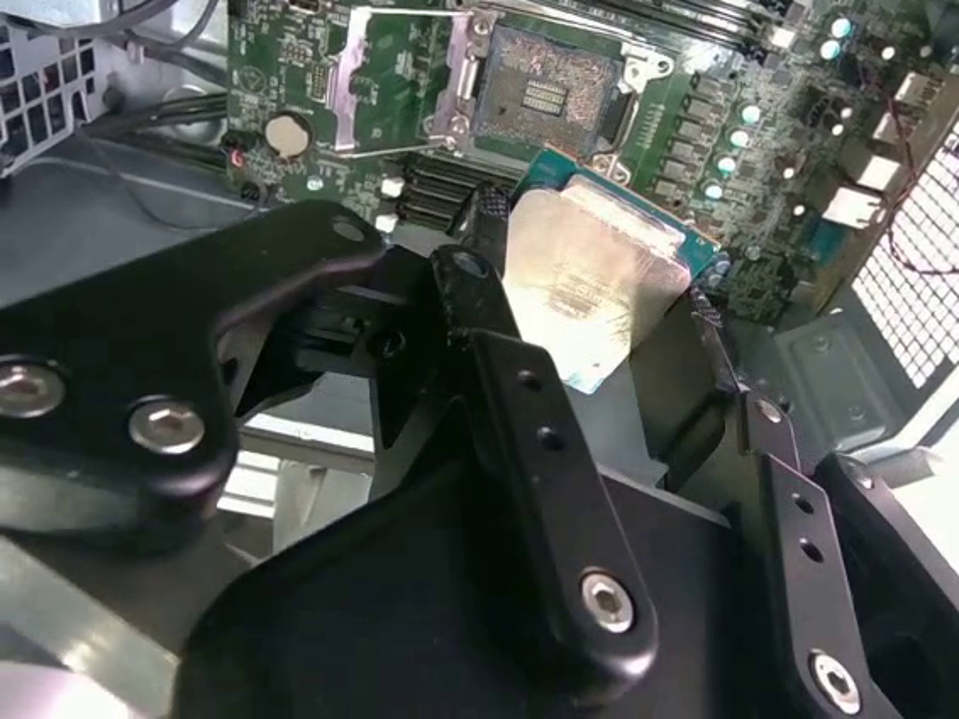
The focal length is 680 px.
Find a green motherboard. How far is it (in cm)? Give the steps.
Position in the image: (702, 50)
Edges: (229, 113), (881, 113)
Apparent span = 881 - 229 = 652 px
Actual span ≈ 30.2 cm
Depth = focal length * actual span / apparent span = 680 * 30.2 / 652 = 31.5 cm
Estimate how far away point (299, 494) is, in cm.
44.3
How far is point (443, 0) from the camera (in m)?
0.287
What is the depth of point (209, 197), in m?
0.334
